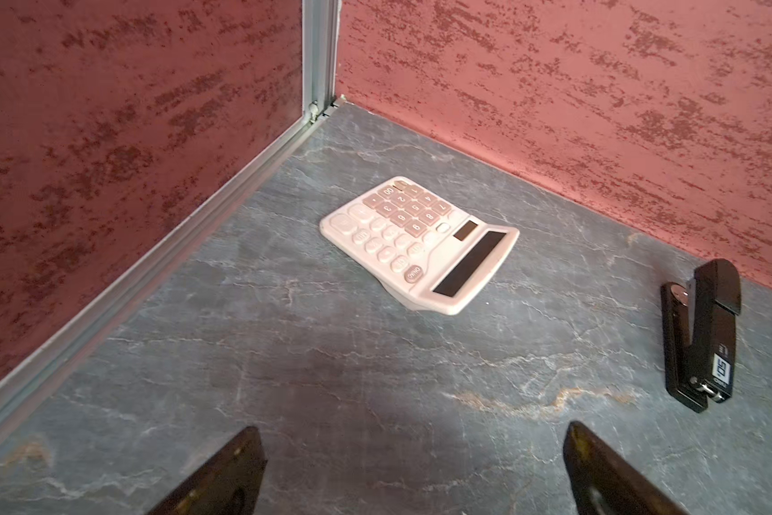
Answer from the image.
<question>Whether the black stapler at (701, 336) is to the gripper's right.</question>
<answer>yes</answer>
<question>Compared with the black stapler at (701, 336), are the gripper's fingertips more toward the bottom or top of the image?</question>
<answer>Bottom.</answer>
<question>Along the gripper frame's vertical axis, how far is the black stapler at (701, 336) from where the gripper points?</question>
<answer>8.9 cm down.</answer>
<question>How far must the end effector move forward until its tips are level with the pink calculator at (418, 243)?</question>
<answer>Approximately 17.8 cm.</answer>
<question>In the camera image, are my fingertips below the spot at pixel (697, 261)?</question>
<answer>Yes.</answer>
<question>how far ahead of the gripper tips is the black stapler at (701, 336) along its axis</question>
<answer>Approximately 15.8 cm.</answer>
